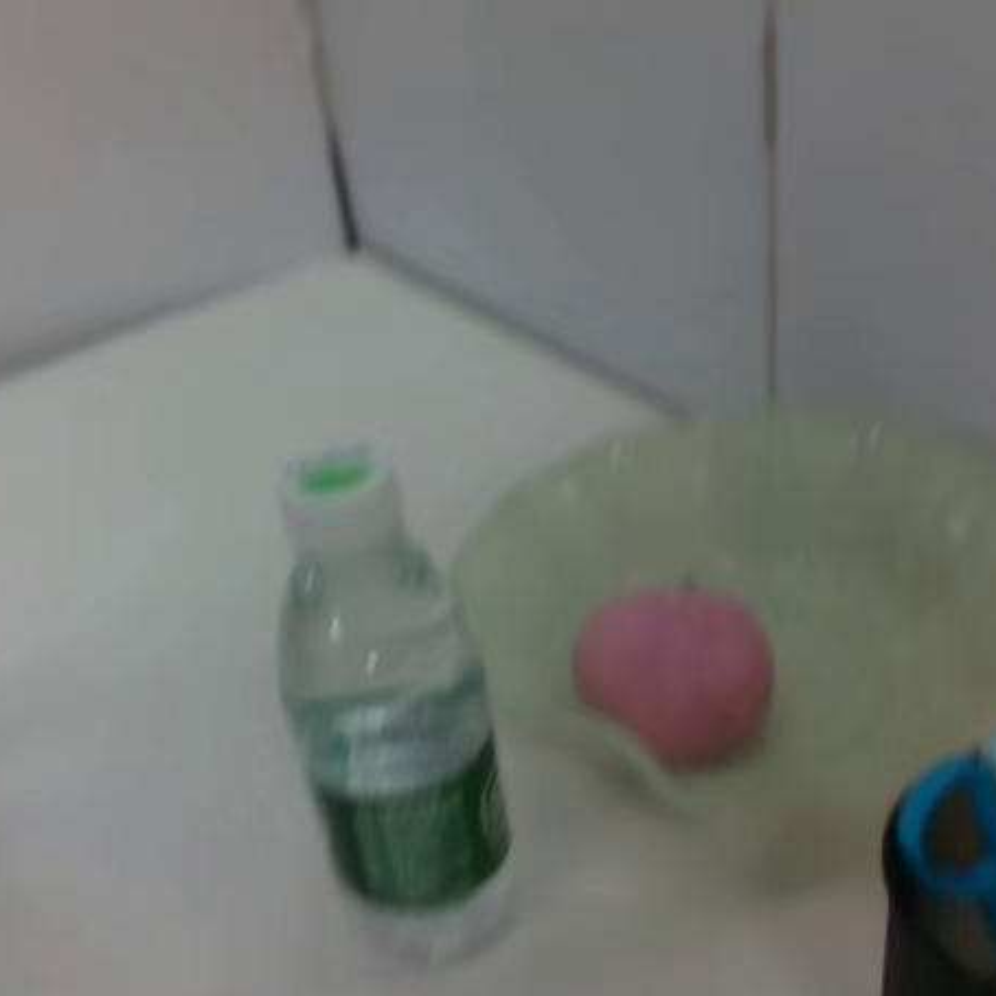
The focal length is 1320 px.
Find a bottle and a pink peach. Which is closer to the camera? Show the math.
Bottle: pixel (393, 749), depth ≈ 37.2 cm
Pink peach: pixel (674, 670), depth ≈ 44.5 cm
Depths: 37.2 < 44.5
Closer to the camera: bottle
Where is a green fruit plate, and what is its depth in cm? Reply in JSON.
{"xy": [893, 529], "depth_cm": 51.5}
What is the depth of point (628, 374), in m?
0.695
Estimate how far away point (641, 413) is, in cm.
67.7
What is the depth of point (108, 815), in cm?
51.2
